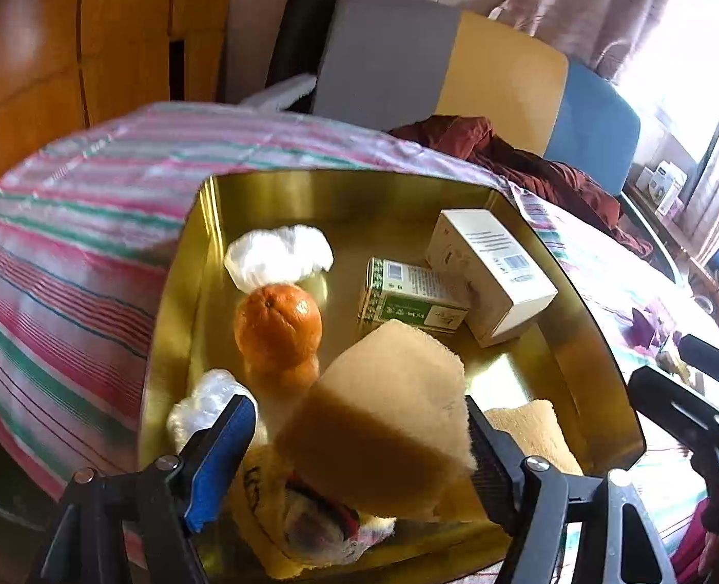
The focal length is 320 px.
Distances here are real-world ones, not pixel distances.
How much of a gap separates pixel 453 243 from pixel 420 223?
3.35 inches

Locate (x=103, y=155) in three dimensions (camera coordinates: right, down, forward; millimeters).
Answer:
(-397, -225, 339)

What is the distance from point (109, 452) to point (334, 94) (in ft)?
3.362

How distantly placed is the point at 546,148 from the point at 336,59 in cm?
71.5

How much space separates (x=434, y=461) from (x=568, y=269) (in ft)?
1.131

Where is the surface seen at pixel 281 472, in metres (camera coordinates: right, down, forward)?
(-0.030, 0.069, 0.104)

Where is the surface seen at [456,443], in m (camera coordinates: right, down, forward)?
(0.027, 0.041, 0.077)

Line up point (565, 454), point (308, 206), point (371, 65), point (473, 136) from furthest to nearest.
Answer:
point (371, 65)
point (473, 136)
point (308, 206)
point (565, 454)

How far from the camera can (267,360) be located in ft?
0.505

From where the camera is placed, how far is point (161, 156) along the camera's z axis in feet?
1.123

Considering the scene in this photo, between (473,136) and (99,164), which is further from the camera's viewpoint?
(473,136)

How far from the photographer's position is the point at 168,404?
12.5 centimetres

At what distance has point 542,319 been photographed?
0.239 m

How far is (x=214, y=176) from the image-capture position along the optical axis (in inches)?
8.82

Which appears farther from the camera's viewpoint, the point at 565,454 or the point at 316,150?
the point at 316,150

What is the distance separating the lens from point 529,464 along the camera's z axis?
0.066 metres

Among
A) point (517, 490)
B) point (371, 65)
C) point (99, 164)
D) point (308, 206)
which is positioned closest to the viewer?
point (517, 490)

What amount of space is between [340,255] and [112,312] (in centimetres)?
18.7

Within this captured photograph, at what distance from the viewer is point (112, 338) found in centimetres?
16.8

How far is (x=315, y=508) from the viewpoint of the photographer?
9.0cm

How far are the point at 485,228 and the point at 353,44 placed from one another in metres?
0.891

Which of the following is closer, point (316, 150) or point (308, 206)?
point (308, 206)

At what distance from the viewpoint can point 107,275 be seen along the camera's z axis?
0.202 meters
